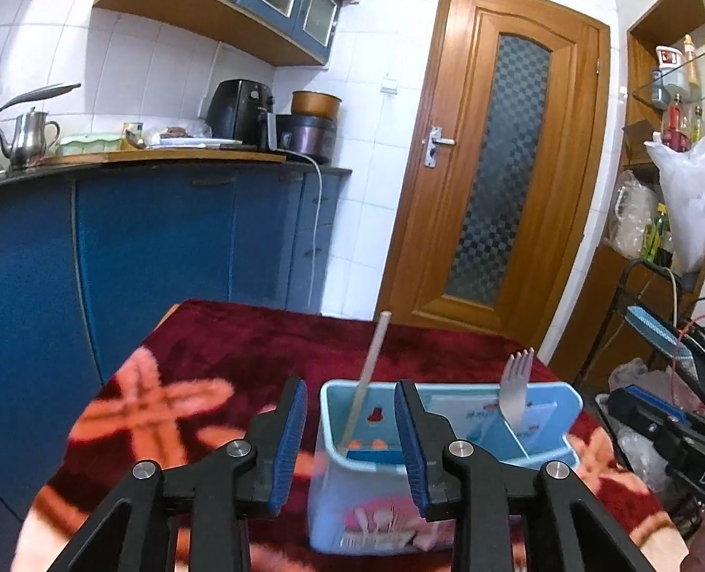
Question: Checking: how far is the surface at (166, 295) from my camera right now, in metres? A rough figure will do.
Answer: The camera is 0.67 m from the surface at (166, 295).

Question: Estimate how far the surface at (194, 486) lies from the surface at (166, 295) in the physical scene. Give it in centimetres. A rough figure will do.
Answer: Roughly 73 cm in a straight line.

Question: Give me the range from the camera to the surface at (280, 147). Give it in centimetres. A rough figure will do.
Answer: It's roughly 126 cm from the lens.

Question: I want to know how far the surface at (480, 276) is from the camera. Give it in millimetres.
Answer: Somewhere near 1388 mm.

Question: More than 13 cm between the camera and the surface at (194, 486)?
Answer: No

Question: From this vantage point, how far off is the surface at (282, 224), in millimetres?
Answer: The surface at (282, 224) sits about 1105 mm away.

